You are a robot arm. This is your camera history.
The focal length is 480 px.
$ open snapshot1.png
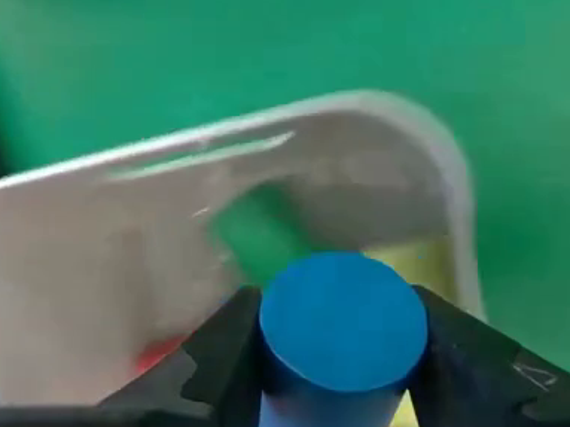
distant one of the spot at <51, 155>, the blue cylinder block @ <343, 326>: the spot at <51, 155>
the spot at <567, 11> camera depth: 15.3 centimeters
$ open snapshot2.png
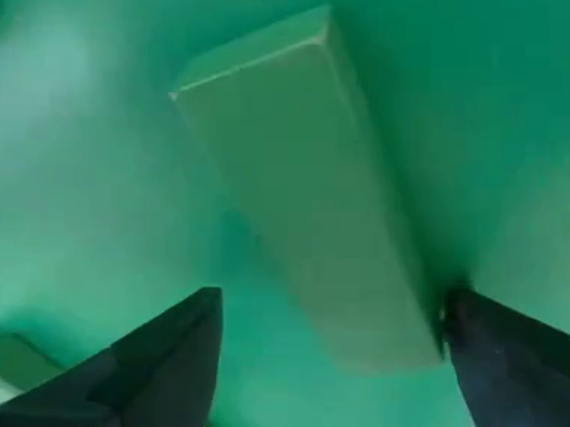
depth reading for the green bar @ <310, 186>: 7.8 centimeters
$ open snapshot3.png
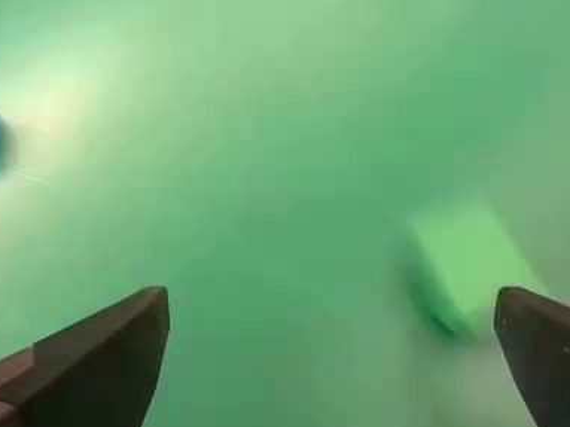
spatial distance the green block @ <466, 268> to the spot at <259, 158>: 9.2 centimeters
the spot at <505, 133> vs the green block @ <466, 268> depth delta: 4.9 centimeters
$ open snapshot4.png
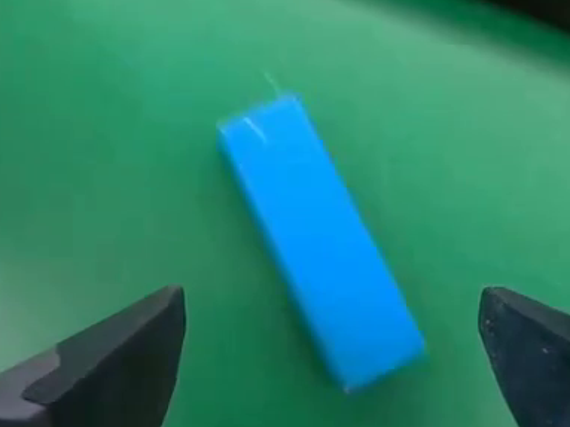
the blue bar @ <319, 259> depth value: 11.5 centimeters
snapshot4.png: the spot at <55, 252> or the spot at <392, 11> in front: the spot at <55, 252>
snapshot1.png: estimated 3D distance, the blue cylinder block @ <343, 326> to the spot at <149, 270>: 13.8 centimeters
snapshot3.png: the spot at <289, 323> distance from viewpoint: 16.3 centimeters
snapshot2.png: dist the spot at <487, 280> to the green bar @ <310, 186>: 4.9 centimeters
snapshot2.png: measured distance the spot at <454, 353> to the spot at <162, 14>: 8.4 centimeters
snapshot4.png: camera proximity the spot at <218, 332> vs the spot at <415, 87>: the spot at <218, 332>
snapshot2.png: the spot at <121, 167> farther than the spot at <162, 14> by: 2.1 centimeters
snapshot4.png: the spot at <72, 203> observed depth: 13.0 centimeters
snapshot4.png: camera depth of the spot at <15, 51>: 13.9 centimeters
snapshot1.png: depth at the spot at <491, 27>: 16.0 centimeters
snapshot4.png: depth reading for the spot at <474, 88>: 14.5 centimeters
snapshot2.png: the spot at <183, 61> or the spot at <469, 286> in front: the spot at <183, 61>
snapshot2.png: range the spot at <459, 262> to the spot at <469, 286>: 0.8 centimeters
